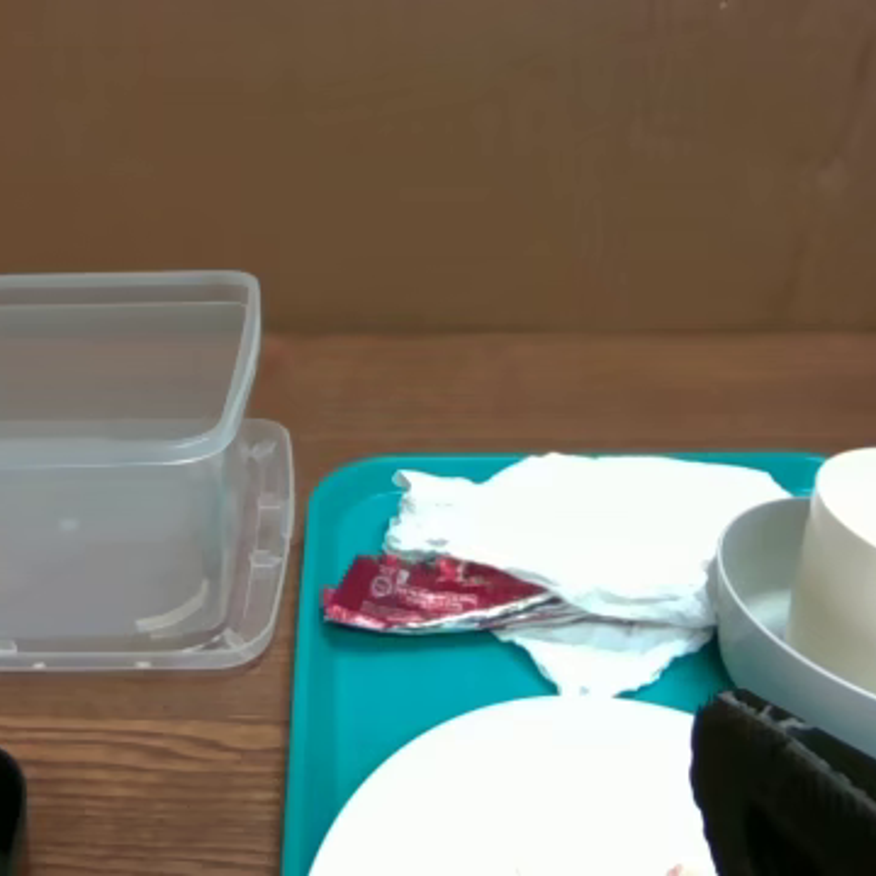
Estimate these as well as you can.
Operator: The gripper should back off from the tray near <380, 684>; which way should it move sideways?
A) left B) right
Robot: A)
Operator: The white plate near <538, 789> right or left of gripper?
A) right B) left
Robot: A)
